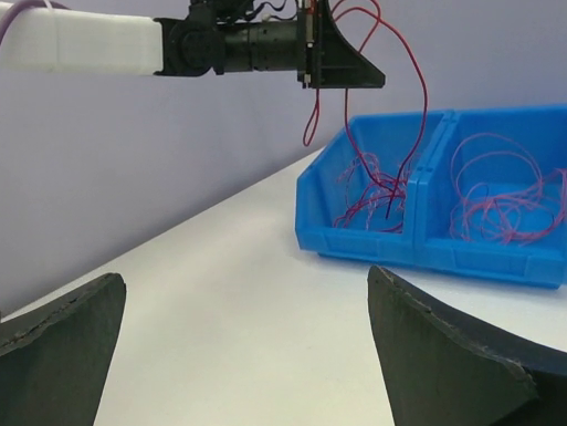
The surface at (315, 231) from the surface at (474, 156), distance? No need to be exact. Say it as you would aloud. Ten inches
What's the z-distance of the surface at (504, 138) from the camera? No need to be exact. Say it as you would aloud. Twenty-four inches
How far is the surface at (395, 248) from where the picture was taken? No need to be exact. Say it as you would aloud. Twenty inches
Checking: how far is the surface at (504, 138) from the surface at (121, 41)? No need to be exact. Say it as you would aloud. Nineteen inches
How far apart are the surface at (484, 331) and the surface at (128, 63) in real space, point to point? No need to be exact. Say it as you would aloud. Seventeen inches
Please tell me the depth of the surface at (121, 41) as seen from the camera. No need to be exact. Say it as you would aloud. Sixteen inches
